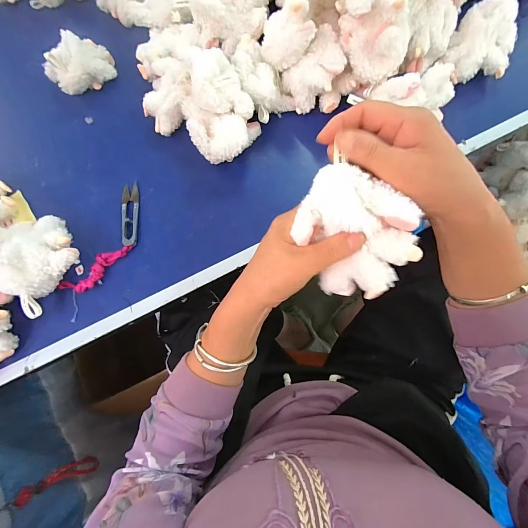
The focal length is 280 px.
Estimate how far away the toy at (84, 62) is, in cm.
47.5
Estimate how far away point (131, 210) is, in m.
0.412
